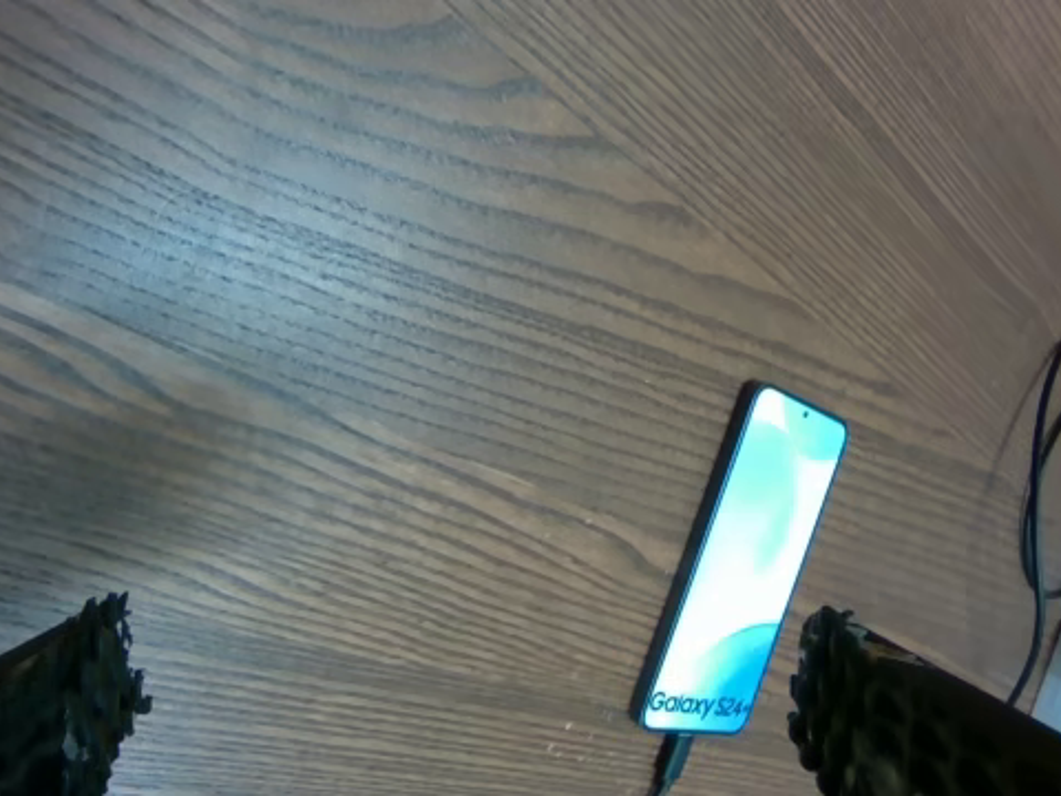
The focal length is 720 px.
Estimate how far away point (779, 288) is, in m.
0.309
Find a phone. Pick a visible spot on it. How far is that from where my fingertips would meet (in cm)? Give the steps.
Where the fingertips would meet: at (465, 654), depth ≈ 9.5 cm
Phone: at (783, 449), depth ≈ 31.5 cm
Forward = object depth − fingertip depth = 31.5 − 9.5 = 22.0 cm
Right of the fingertips ≈ 13.8 cm
Down from the fingertips ≈ -1.2 cm
Total distance = √(forward² + right² + down²) = √(22.0² + 13.8² + (-1.2)²) = 26.0 cm
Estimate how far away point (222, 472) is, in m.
0.200
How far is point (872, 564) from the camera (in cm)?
39.1
